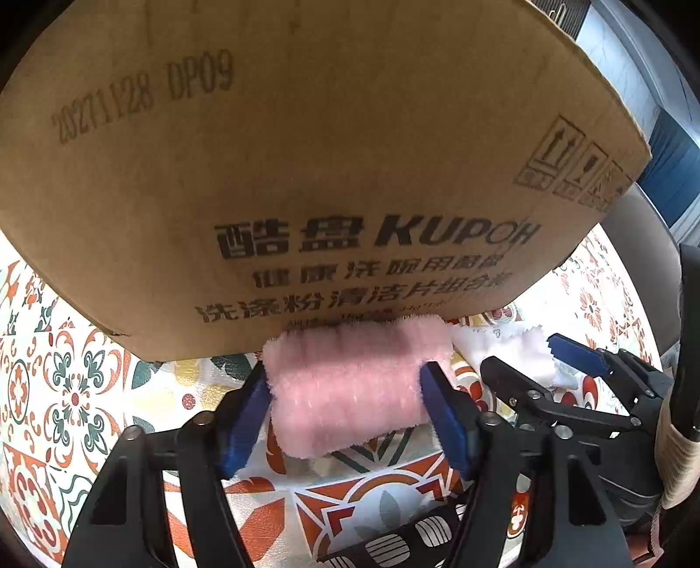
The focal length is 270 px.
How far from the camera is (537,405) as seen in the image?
87mm

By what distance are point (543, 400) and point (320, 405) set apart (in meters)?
0.099

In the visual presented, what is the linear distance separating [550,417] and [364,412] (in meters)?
0.080

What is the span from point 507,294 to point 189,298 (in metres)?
0.157

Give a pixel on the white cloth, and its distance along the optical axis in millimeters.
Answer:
(504, 349), 151 millimeters

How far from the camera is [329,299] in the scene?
92mm

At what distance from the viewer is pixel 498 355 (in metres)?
0.149

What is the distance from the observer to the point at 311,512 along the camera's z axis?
9.9cm

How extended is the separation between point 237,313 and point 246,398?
3.2 centimetres

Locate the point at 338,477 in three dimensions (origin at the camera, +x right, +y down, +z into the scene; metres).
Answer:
(-0.004, 0.088, 0.111)

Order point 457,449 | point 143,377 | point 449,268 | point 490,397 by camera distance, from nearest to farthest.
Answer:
point 457,449, point 449,268, point 143,377, point 490,397

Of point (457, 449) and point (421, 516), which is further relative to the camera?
point (421, 516)

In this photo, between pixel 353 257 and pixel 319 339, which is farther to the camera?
pixel 319 339

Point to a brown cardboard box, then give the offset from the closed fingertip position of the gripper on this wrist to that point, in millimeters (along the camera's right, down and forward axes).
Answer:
(306, 174), offset (-7, -57, -86)

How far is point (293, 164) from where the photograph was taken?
0.042m

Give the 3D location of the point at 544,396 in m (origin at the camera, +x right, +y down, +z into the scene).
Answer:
(0.092, 0.046, 0.095)

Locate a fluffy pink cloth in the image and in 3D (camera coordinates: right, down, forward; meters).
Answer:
(350, 385), at (0.001, 0.035, 0.103)

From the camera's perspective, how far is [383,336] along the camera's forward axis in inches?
4.53

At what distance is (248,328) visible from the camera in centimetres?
9.9

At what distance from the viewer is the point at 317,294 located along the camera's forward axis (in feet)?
0.284
